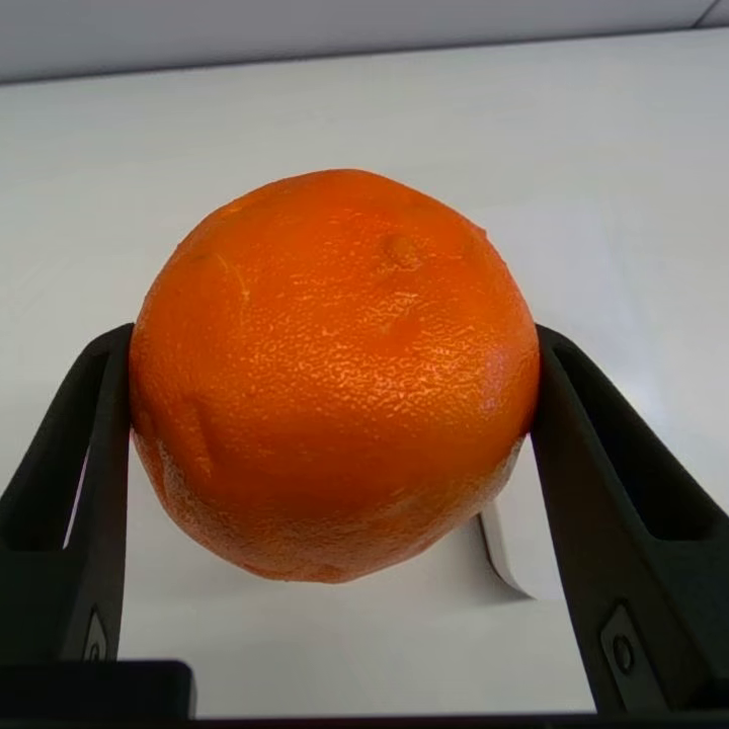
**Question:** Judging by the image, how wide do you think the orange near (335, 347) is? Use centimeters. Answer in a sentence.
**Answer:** The physical width of the orange near (335, 347) comes out to 6.7 centimeters.

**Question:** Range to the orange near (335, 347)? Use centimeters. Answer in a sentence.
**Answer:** The depth of the orange near (335, 347) is 8.9 centimeters.

